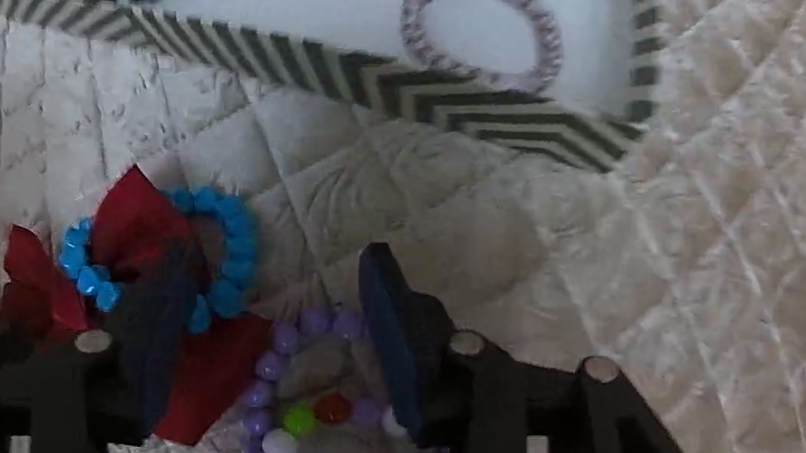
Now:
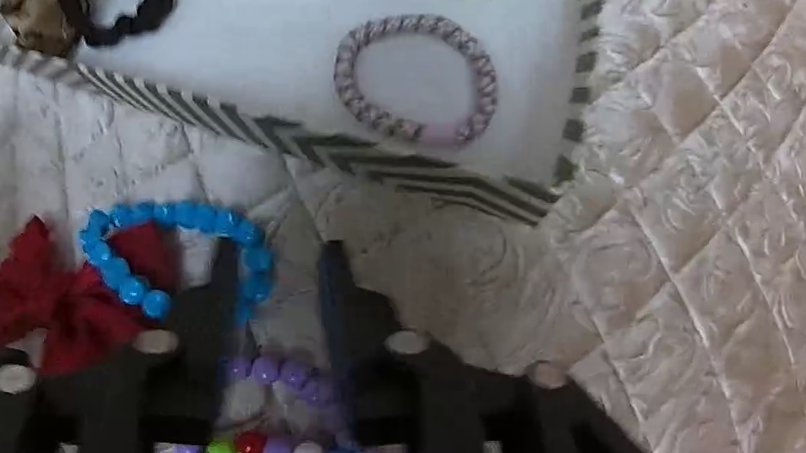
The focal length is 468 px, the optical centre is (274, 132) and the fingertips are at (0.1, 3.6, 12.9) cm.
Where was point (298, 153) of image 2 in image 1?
[374, 100]
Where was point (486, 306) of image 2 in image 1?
[565, 252]
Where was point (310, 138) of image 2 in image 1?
[397, 76]
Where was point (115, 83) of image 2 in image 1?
[173, 25]
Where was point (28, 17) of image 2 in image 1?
out of view
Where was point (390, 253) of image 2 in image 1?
[471, 201]
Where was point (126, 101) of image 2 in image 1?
[178, 50]
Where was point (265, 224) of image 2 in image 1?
[335, 175]
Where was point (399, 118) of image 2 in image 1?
[473, 67]
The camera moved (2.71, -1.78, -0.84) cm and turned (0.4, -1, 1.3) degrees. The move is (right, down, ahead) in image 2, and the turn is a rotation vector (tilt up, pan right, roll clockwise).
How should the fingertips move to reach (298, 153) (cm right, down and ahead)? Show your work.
In image 1: (374, 100)
Lens distortion: small
Without the rotation = (374, 100) rotated by (-0.4, 1, -1.3) degrees = (382, 101)
Parallax in x = 382 − 298 = 84 px
Pixels from centre = 382 − 274 = 108 px
Depth = (focal length × move right − pixels from centre × move ahead) ÷ parallax = (468 × 2.71 − 108 × (-0.84)) ÷ 84 = (1268.28 − (-90.72)) ÷ 84 = 1359 ÷ 84 = 16.2 cm
Right of the camera = (x − centre x) × depth ÷ focal length = (298 − 274) × 16.2 ÷ 468 = 0.8 cm
Down from the camera = (y − centre y) × depth ÷ focal length = (153 − 132) × 16.2 ÷ 468 = 0.7 cm
From the fingertips = (right, down, depth) − fingertips = (0.8, 0.7, 16.2) − (0.1, 3.6, 12.9) = (0.7, -2.9, 3.3) cm
If I closed now, would that point be between the fingertips? no
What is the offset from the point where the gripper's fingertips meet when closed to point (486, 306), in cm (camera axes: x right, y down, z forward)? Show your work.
In image 1: (565, 252)
Lens distortion: too large to triangulate
Estimated depth ≈ 12.6 cm
Right of the camera ≈ 6.5 cm
Down from the camera ≈ 5.3 cm
From the fingertips = (right, down, depth) − fingertips = (6.5, 5.3, 12.6) − (0.1, 3.6, 12.9) = (6.4, 1.7, -0.3) cm
If I closed now, would that point be between the fingertips? no
